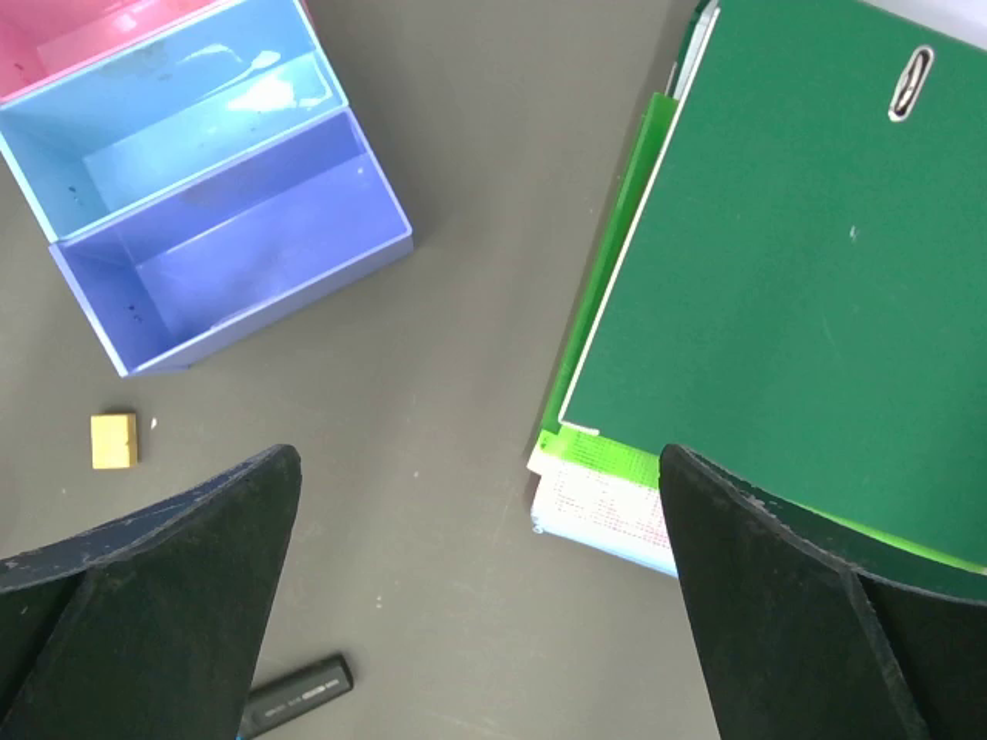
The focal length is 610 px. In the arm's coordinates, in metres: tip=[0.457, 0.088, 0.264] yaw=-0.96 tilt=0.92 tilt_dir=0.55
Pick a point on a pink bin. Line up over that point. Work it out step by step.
Pink bin: pixel (50, 37)
Where the gripper would land: (454, 421)
Gap right in the image ≈ -0.249 m
Gap up in the image ≈ 0.235 m
Image right, in the arm's axes = (cos(yaw), sin(yaw)) = (cos(-0.96), sin(-0.96)) = (0.574, -0.819)
Image up, in the arm's axes = (-sin(yaw), cos(yaw)) = (0.819, 0.574)
Move = gap right · image right + gap up · image up = -0.249 · (0.574, -0.819) + 0.235 · (0.819, 0.574) = (0.050, 0.339) m
New position = tip + move = (0.457, 0.088) + (0.050, 0.339) = (0.507, 0.427) m
Distance to move = √(0.050² + 0.339²) = 0.343 m
Lined up before moving (within 0.02 m)? 0.343 ≥ 0.02, so no
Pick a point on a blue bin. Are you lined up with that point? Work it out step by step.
Blue bin: pixel (272, 232)
Where the gripper would land: (454, 421)
Gap right in the image ≈ -0.115 m
Gap up in the image ≈ 0.120 m
Image right, in the arm's axes = (cos(yaw), sin(yaw)) = (cos(-0.96), sin(-0.96)) = (0.574, -0.819)
Image up, in the arm's axes = (-sin(yaw), cos(yaw)) = (0.819, 0.574)
Move = gap right · image right + gap up · image up = -0.115 · (0.574, -0.819) + 0.120 · (0.819, 0.574) = (0.032, 0.163) m
New position = tip + move = (0.457, 0.088) + (0.032, 0.163) = (0.489, 0.251) m
Distance to move = √(0.032² + 0.163²) = 0.166 m
Lined up (within 0.02 m)? 0.166 ≥ 0.02, so no
